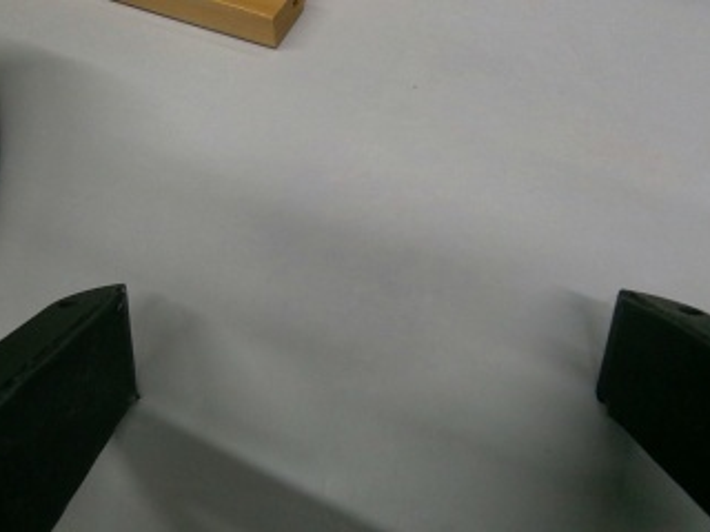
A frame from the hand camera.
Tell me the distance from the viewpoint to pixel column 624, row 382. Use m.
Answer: 0.084 m
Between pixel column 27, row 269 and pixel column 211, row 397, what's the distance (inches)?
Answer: 2.1 in
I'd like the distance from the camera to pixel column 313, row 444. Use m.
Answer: 0.097 m
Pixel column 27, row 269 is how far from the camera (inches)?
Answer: 4.2 in
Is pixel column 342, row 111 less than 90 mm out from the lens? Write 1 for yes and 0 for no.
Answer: 0
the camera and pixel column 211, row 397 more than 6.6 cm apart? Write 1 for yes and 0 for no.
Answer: 1
